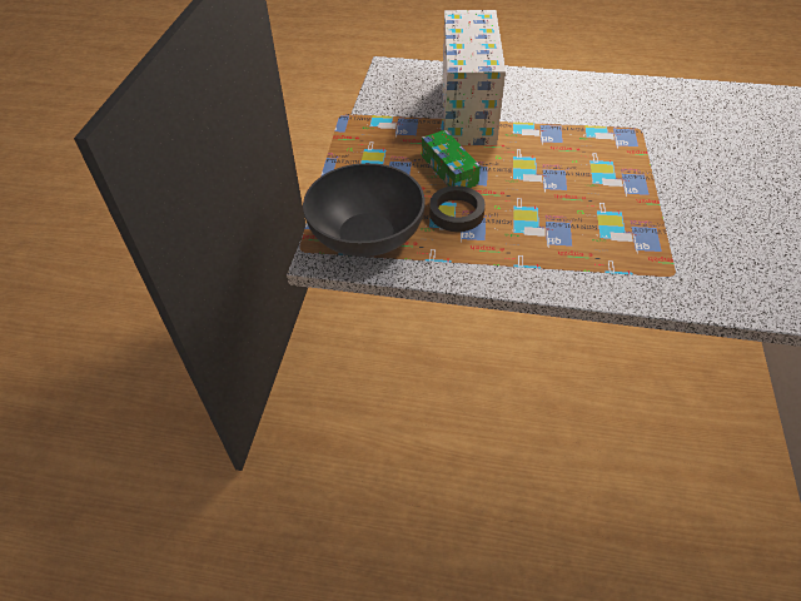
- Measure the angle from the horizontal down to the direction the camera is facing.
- 49°.
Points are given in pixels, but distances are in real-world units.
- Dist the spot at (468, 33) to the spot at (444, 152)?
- 27.6 centimeters.
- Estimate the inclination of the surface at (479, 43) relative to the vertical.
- 90°.
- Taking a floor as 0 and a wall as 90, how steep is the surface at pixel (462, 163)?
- 1°.
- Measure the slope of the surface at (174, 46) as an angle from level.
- 89°.
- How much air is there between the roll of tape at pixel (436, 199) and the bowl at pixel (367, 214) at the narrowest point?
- 3.0 centimeters.
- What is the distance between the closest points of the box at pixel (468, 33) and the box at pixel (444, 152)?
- 1.3 centimeters.
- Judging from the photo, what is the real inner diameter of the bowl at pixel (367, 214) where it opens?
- 20.6 centimeters.
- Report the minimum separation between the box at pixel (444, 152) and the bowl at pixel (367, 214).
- 9.4 centimeters.
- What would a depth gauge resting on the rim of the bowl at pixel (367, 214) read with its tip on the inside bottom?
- 7.4 centimeters.
